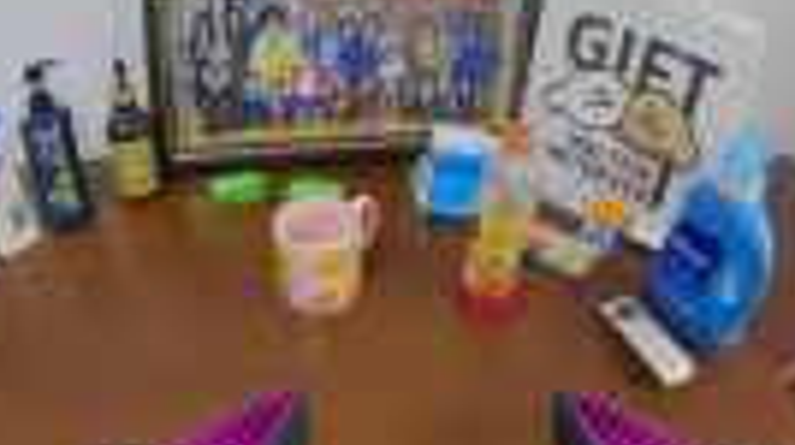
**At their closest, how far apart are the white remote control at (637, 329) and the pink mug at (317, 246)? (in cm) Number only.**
27.4

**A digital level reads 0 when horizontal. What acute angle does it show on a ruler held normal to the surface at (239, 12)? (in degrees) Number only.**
10

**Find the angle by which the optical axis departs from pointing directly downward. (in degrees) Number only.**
55

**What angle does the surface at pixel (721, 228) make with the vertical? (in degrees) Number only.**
8

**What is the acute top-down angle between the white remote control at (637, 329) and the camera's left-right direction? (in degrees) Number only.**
70

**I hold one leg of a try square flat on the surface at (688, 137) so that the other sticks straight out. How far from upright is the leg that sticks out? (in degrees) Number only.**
88

